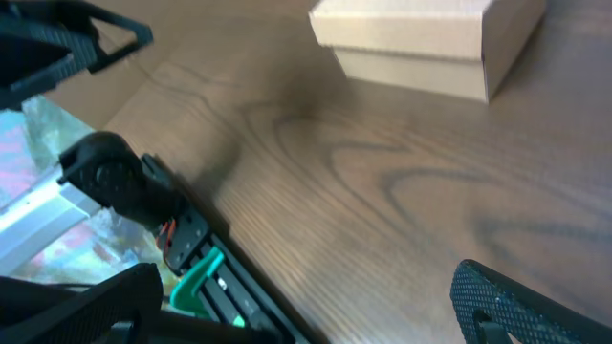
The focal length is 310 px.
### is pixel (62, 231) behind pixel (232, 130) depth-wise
no

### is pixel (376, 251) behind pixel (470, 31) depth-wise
yes

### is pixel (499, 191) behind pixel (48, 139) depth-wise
no

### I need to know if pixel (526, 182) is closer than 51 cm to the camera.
yes

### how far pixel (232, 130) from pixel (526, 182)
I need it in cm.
40.7 cm

